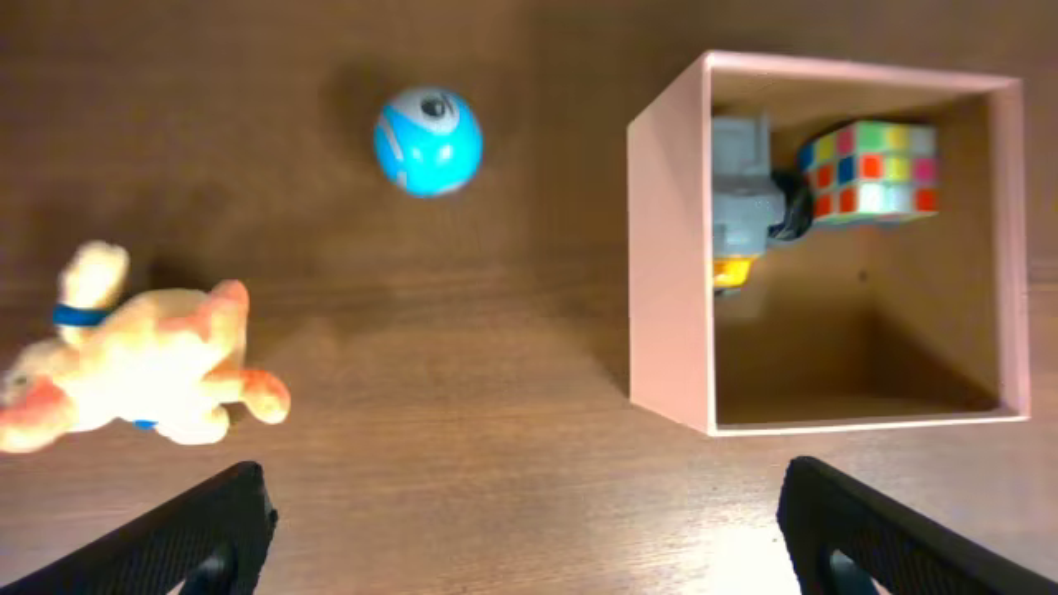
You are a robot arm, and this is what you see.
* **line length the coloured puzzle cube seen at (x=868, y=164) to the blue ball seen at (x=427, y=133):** 26.7 centimetres
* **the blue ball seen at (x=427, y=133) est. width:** 5.9 centimetres
